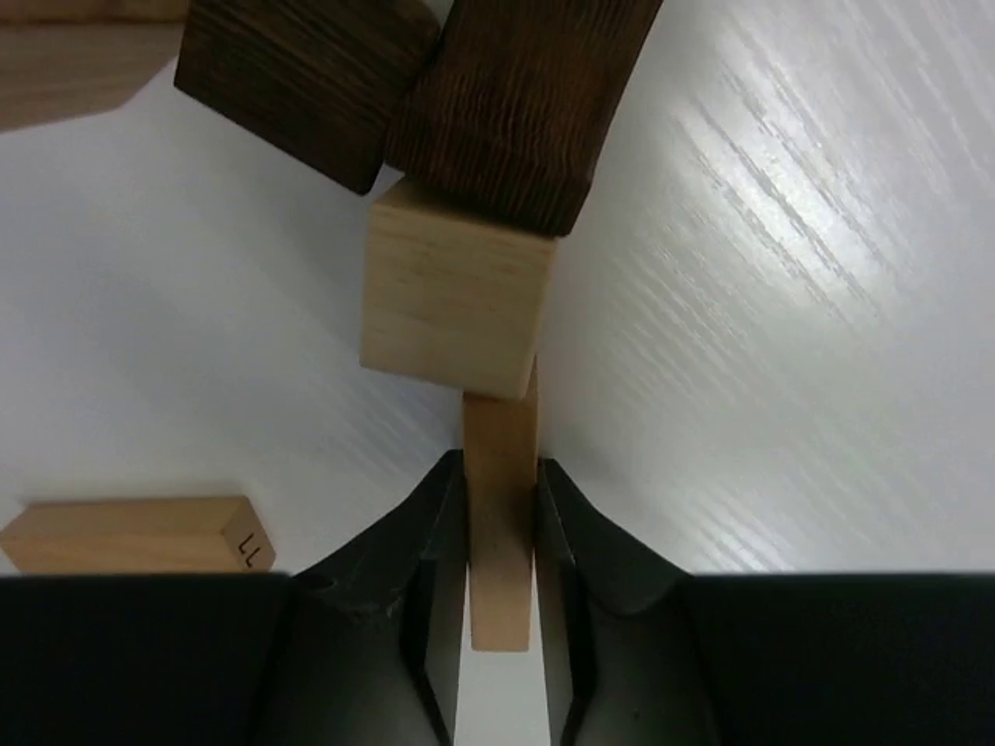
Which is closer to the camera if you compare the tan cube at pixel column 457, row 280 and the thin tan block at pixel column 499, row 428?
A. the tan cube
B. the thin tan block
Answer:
A.
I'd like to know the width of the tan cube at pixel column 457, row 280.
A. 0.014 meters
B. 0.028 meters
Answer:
B.
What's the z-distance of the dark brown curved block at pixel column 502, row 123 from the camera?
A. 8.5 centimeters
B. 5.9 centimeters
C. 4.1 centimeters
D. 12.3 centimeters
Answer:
A.
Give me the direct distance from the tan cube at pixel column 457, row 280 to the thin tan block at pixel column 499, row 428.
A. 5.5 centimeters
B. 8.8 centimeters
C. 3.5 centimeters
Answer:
C.
